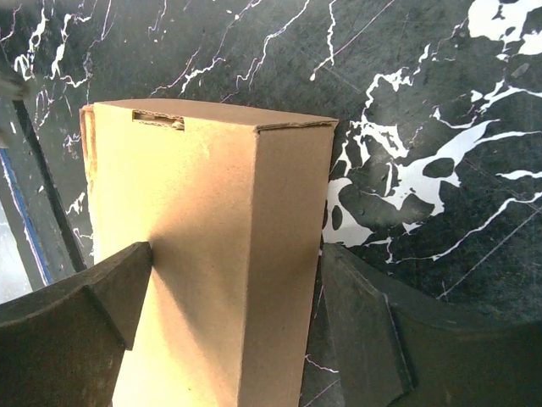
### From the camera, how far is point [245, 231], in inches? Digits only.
4.4

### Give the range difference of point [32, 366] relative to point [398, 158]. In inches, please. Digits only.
-2.5

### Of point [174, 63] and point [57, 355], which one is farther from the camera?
point [174, 63]

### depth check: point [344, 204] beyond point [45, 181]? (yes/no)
no

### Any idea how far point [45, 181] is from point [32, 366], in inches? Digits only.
12.4

